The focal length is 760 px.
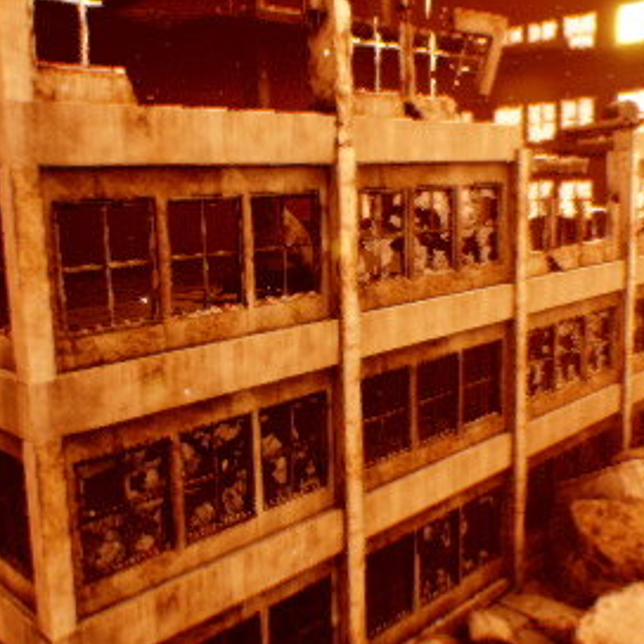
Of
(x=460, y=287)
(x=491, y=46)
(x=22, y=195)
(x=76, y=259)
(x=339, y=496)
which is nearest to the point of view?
(x=22, y=195)

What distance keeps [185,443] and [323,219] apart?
252 inches

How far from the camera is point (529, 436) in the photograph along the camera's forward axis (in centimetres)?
1609

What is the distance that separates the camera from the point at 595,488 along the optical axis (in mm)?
16519

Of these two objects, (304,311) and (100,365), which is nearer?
(100,365)

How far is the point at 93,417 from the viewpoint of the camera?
860 centimetres

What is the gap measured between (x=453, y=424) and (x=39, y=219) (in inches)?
353

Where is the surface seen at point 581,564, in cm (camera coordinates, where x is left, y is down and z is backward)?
(-516, 489, -1592)

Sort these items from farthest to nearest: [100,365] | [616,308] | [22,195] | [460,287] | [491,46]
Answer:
1. [616,308]
2. [491,46]
3. [460,287]
4. [100,365]
5. [22,195]

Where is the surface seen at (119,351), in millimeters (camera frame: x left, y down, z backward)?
(2452, 346, -8903)

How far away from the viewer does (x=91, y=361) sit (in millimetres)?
8639

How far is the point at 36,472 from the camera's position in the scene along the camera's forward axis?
817 cm

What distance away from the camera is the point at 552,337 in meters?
16.8

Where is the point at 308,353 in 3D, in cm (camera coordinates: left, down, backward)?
(24, 45, -1110)

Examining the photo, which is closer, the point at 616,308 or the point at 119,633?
the point at 119,633

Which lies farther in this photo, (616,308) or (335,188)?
(616,308)

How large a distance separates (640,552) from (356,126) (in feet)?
33.0

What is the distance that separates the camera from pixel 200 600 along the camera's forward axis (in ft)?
33.0

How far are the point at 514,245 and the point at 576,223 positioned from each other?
3.05 meters

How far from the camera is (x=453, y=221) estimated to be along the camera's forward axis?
1371 cm

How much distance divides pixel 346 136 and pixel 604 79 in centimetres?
2036

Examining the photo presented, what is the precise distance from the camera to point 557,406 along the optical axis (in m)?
17.1

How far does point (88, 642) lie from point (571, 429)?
1201cm
